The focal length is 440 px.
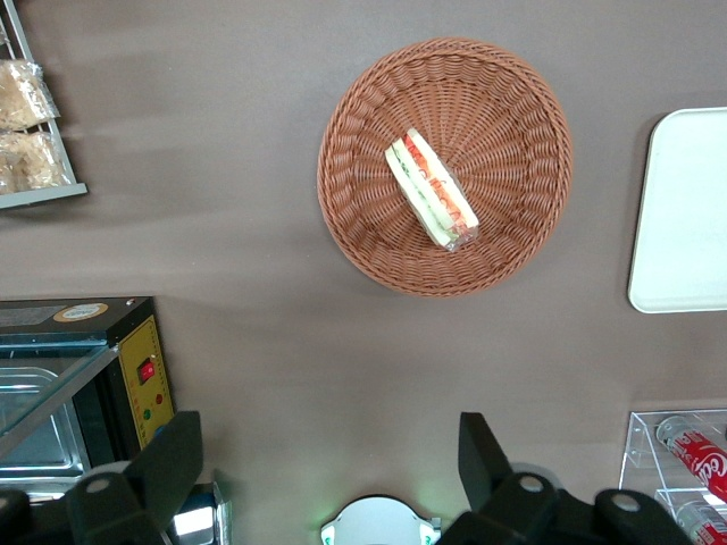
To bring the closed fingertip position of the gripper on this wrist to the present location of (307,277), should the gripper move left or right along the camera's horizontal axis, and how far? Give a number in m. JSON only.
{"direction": "left", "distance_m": 0.070}

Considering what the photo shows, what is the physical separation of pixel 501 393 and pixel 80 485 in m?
0.63

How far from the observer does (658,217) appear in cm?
57.3

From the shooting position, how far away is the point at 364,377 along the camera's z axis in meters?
0.65

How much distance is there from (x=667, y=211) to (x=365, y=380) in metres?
0.47

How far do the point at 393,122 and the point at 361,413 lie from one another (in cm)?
42.3

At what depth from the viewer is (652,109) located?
53.3 centimetres

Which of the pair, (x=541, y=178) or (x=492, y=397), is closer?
(x=541, y=178)

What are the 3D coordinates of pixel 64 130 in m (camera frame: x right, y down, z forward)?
(-0.379, -0.186, 0.549)

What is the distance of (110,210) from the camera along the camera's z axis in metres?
0.58

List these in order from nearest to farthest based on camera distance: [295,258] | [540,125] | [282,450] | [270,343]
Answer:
1. [540,125]
2. [295,258]
3. [270,343]
4. [282,450]

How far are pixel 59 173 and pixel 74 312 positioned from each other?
0.17 m

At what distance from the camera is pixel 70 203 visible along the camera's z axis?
578 mm

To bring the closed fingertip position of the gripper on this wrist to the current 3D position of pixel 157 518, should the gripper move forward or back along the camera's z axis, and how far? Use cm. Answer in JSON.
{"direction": "back", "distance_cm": 4.7}

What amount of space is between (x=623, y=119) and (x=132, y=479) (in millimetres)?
618

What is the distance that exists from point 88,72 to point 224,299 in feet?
1.06

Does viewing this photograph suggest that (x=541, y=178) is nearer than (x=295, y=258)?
Yes

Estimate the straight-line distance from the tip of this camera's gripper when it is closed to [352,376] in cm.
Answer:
49.9

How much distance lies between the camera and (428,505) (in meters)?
0.73

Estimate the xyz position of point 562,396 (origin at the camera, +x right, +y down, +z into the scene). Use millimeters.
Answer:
(295, 178, 660)

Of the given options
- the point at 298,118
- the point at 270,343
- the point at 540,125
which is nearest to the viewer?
the point at 540,125

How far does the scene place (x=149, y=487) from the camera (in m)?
0.11

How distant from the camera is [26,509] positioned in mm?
101

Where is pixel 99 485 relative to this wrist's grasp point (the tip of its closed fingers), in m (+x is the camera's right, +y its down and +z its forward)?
(-0.051, -0.004, -0.060)

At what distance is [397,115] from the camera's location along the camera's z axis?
52.8 centimetres

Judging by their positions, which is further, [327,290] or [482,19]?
[327,290]

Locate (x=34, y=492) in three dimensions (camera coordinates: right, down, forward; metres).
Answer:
(-0.441, 0.284, 0.584)
